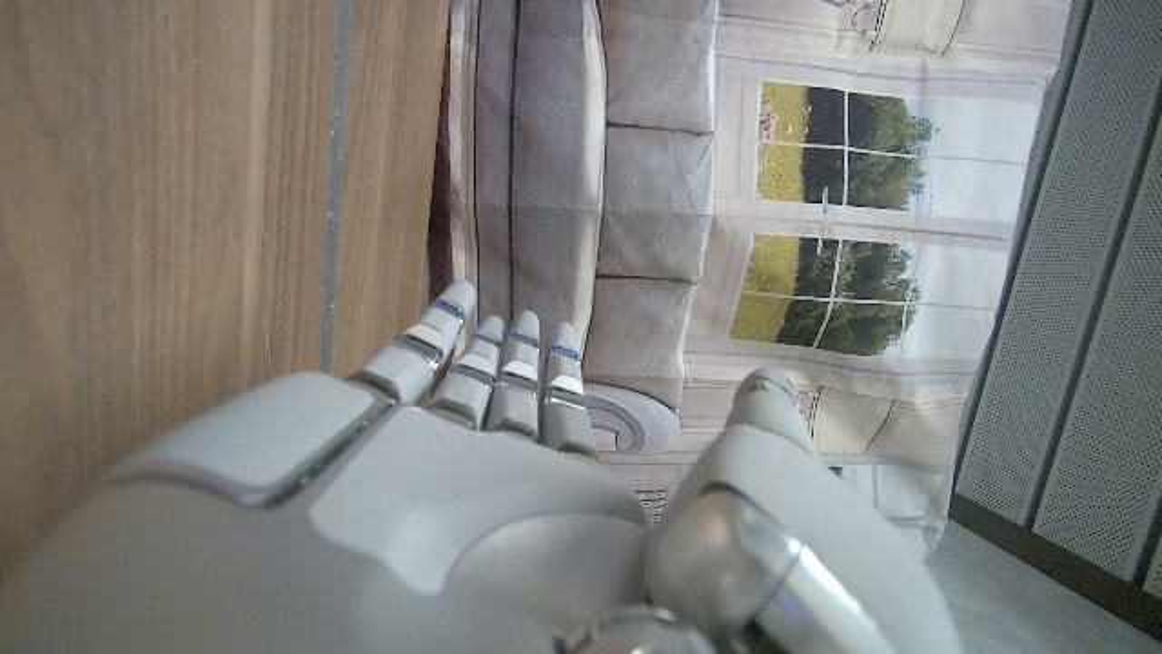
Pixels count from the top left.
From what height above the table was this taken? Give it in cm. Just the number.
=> 15.4
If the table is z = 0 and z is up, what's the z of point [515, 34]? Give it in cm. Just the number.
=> 8.2
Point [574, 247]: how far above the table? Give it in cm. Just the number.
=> 19.2
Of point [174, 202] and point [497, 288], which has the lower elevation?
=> point [174, 202]
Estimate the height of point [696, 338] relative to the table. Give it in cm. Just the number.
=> 39.7
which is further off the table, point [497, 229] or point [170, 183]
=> point [497, 229]
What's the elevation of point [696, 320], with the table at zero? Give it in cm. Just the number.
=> 38.9
